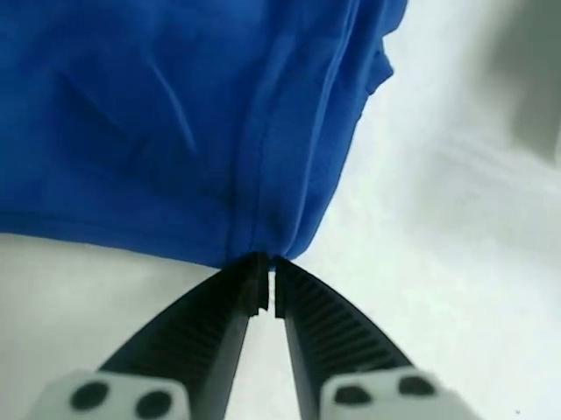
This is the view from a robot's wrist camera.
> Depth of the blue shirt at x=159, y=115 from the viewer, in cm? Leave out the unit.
12.5
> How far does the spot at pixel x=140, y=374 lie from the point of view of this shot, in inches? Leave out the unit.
3.1
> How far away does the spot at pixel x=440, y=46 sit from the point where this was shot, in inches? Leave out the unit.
5.3
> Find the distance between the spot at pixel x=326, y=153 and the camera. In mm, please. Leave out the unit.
130
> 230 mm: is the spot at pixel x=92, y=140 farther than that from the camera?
No.
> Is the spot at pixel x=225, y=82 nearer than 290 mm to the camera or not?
Yes.
